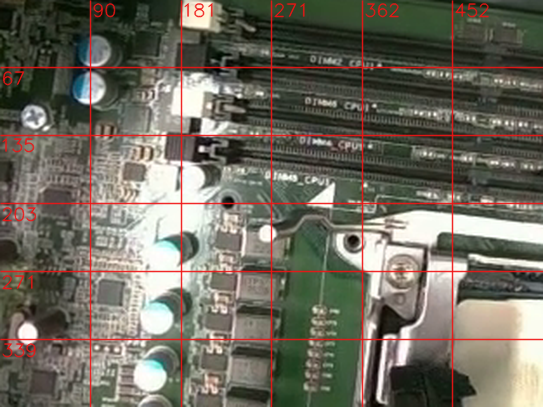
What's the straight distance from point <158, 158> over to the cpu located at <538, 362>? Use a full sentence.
Taking depth into account, point <158, 158> and the cpu located at <538, 362> are 4.2 inches apart.

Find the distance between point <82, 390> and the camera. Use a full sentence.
From the look of it, point <82, 390> is 7.4 inches from the camera.

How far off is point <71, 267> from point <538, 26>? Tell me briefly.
Point <538, 26> and point <71, 267> sit about 5.2 inches from each other.

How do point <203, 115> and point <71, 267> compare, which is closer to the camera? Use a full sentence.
Checking point <203, 115> against point <71, 267>, the one with less depth is point <203, 115>.

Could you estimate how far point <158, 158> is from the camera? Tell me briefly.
Looking through the camera, point <158, 158> is about 7.0 inches away.

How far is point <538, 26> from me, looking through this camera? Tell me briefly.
The distance from the camera to point <538, 26> is 6.4 inches.

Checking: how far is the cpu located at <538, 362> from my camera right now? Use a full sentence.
The cpu located at <538, 362> is at a depth of 6.4 inches.

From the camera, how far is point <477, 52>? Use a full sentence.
Relative to the camera, point <477, 52> sits at a depth of 6.5 inches.

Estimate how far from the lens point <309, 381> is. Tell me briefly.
The image puts point <309, 381> at a depth of 7.0 inches.

